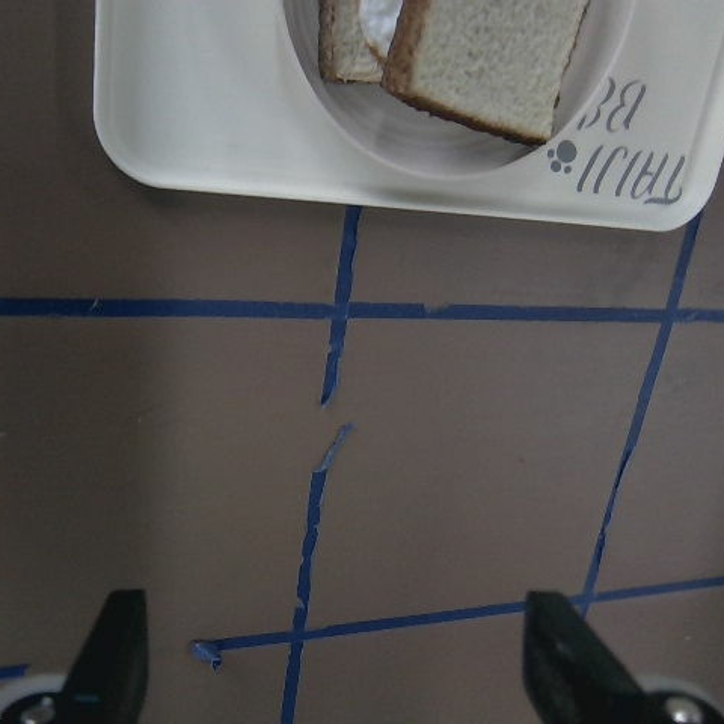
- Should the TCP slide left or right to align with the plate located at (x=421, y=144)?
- Right.
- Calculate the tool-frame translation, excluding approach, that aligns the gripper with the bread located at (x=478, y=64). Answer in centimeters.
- Right: 8.3 cm / up: 18.0 cm.
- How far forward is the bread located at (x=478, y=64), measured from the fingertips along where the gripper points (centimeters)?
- About 19.7 cm.
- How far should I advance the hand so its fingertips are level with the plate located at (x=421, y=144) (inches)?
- About 9.6 in.
